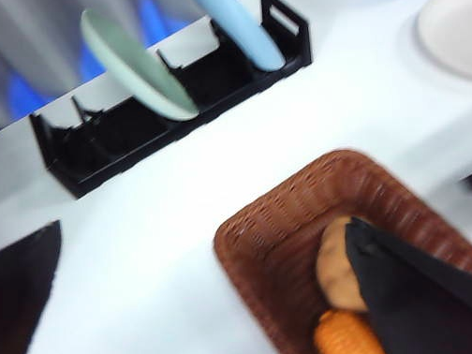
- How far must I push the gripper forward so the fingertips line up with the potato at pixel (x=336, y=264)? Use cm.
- 22 cm
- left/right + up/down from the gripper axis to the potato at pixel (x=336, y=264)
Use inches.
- 5 in right, then 7 in down
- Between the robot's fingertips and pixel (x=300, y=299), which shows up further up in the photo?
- The robot's fingertips
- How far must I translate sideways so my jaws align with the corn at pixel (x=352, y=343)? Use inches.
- 5 in right
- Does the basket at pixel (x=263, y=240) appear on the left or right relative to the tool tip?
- Right
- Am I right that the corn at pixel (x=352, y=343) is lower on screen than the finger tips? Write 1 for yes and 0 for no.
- 1
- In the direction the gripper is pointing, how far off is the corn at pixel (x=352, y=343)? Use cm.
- 17 cm
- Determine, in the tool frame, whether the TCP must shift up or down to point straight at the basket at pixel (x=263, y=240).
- Down
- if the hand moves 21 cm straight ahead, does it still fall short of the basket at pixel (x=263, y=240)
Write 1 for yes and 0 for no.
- 1
